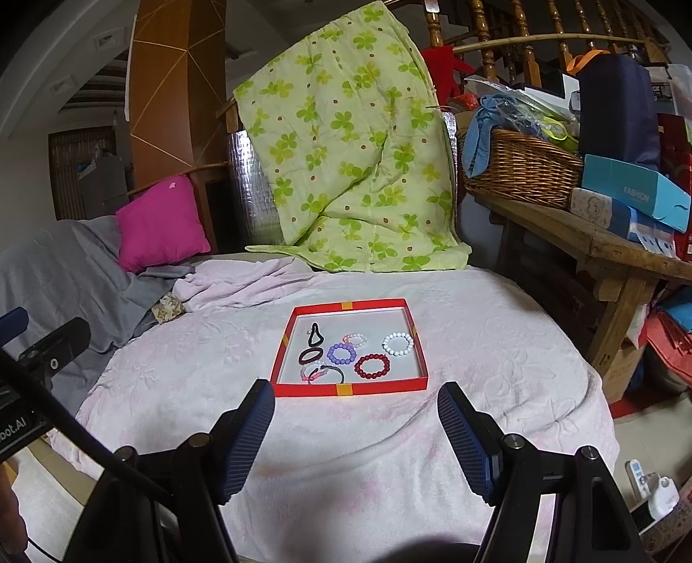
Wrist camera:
Work out which of the spot at (437,186) and the spot at (358,290) is closer to the camera. Tell me briefly.

Pretty sure it's the spot at (358,290).

Which of the two, the spot at (223,342) or the spot at (157,138), is further from the camera? Tell me briefly.

I think the spot at (157,138).

Which is closer: the spot at (577,311), the spot at (300,245)? Tell me briefly.

I'd say the spot at (577,311).

In this picture, how far from the camera is the spot at (307,70), in meters? No need to be exact. Tell me briefly.

About 0.98m from the camera.

